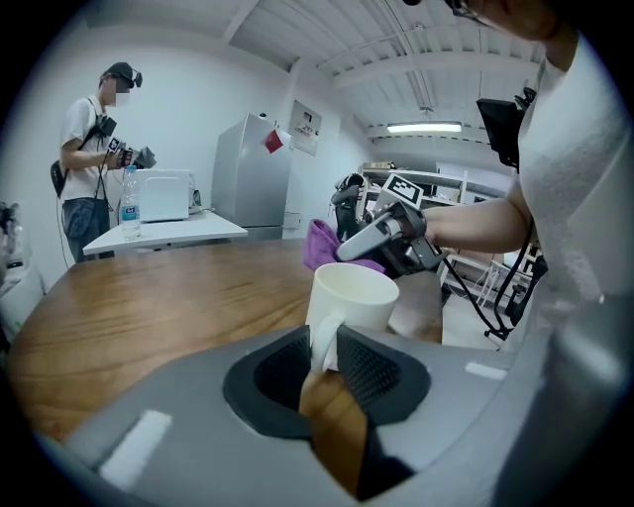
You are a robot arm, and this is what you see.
How far are the cloth at (327, 247) and the spot at (335, 143) from each other? Reply in plain English.

They're about 104.1 inches apart.

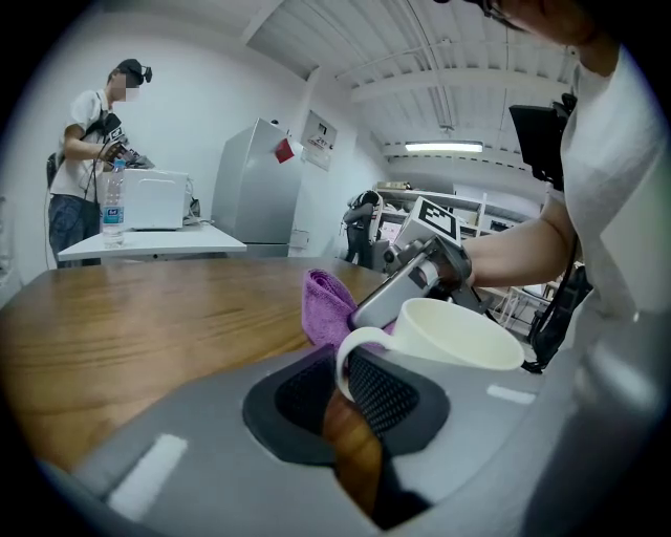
How far are the handle at (343, 357) and the cloth at (327, 307) from each other? Reply in plain English.

They're about 1.9 inches apart.

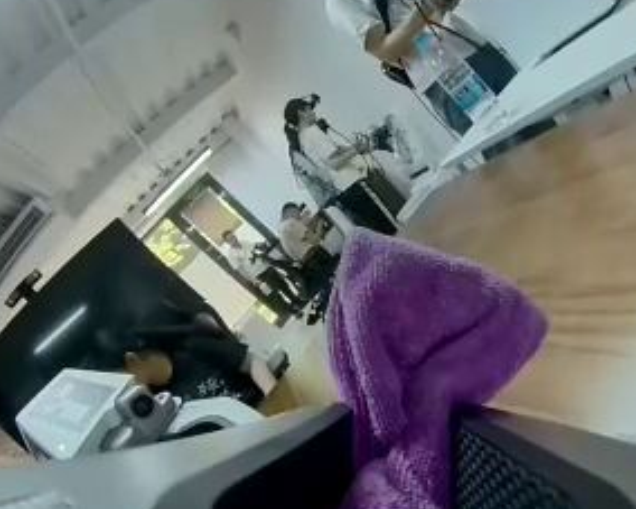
How far are the spot at (359, 355) and the cloth at (406, 445) from each other? Reply in plain English.

They're about 1.2 inches apart.

